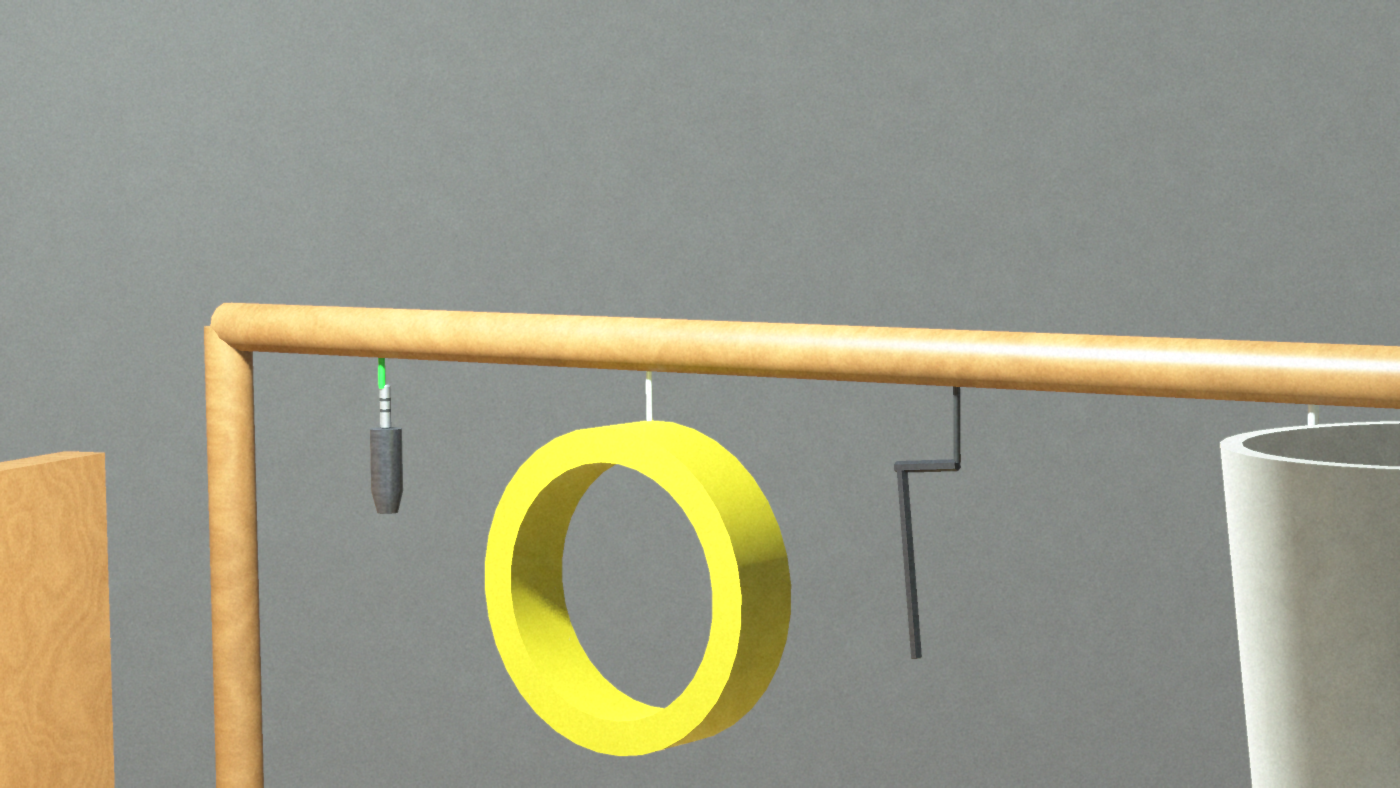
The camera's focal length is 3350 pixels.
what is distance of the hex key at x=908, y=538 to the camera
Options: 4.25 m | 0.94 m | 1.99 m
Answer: 0.94 m
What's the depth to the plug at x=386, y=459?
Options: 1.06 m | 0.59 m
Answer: 1.06 m
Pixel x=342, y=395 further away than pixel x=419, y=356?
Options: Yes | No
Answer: Yes
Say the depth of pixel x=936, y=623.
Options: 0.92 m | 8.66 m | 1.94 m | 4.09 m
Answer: 4.09 m
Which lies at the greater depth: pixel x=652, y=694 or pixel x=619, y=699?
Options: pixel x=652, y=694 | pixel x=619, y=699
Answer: pixel x=652, y=694
